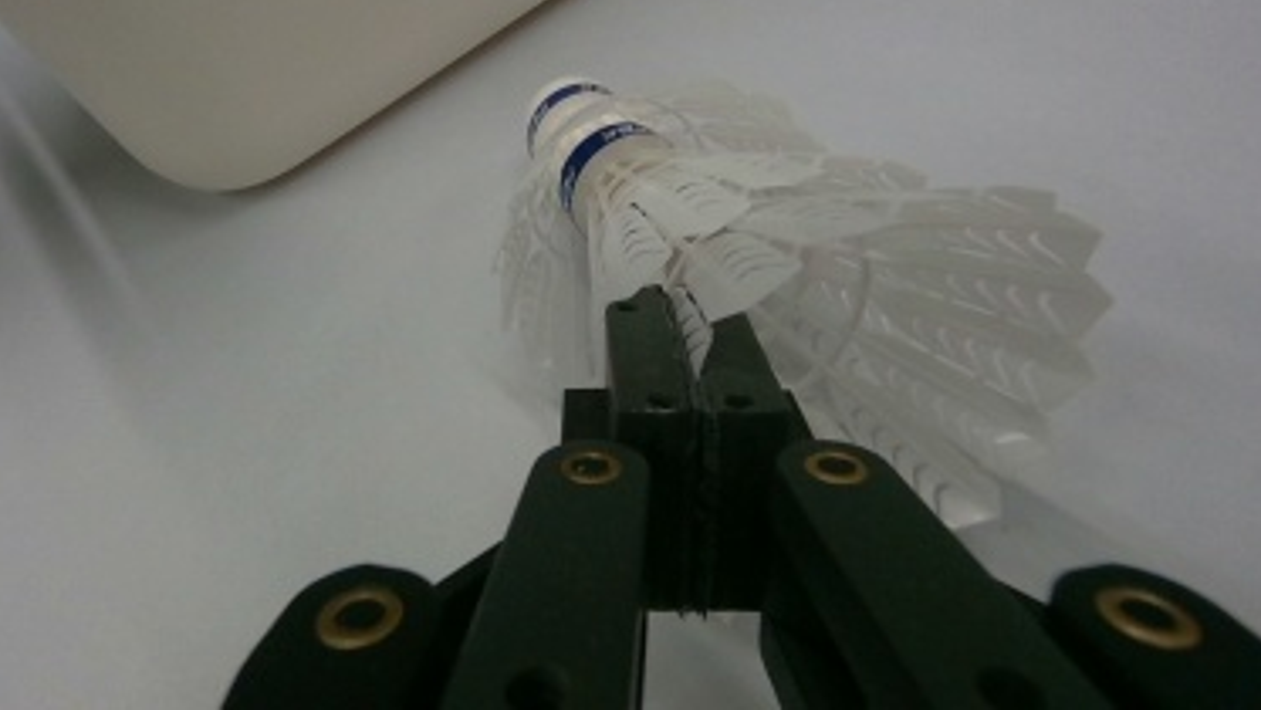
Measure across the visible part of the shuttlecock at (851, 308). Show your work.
Actual size ≈ 12.0 cm
Edges: (518, 196), (1076, 384)
Apparent size = √((1076 − 518)² + (384 − 196)²) = 589 px
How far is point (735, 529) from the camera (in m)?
0.08
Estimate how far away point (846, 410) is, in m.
0.12
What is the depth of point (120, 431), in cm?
16.7
